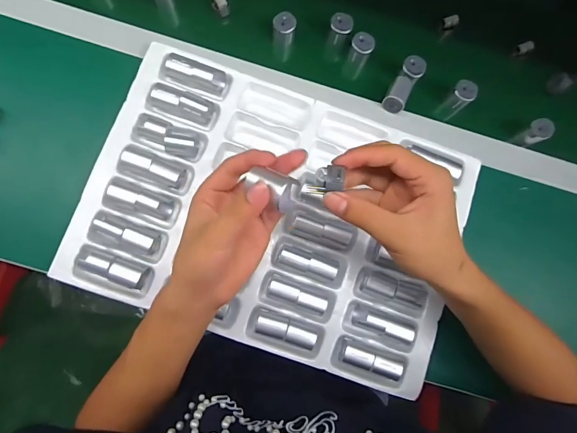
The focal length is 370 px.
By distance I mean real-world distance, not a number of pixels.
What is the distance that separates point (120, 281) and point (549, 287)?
582mm

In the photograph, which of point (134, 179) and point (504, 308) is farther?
point (134, 179)

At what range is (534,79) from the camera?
1.677ft

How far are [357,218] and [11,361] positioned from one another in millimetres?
1206

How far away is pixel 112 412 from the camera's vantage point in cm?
36.6

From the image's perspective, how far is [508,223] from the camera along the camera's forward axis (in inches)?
22.26

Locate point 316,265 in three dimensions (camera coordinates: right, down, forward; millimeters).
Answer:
(34, 58, 437)

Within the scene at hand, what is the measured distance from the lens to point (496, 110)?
0.526 m

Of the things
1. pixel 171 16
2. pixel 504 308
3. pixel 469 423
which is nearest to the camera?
pixel 504 308

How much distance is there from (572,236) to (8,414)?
1.419m

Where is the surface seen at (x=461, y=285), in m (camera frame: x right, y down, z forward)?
(0.143, 0.057, 0.304)

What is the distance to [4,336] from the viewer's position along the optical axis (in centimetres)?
101.8

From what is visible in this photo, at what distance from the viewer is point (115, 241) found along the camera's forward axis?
0.426m

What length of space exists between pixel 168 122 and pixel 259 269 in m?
0.212

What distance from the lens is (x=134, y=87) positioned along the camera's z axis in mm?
464

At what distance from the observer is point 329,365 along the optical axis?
43.6 cm

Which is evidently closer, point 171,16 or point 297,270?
point 297,270

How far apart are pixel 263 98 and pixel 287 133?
60 millimetres

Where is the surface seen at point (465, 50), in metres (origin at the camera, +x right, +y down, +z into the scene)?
(0.259, -0.243, 0.539)

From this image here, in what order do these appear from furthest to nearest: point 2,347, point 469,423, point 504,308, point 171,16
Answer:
1. point 2,347
2. point 171,16
3. point 469,423
4. point 504,308

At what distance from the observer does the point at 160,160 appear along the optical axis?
1.457 feet

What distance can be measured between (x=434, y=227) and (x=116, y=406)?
1.139ft
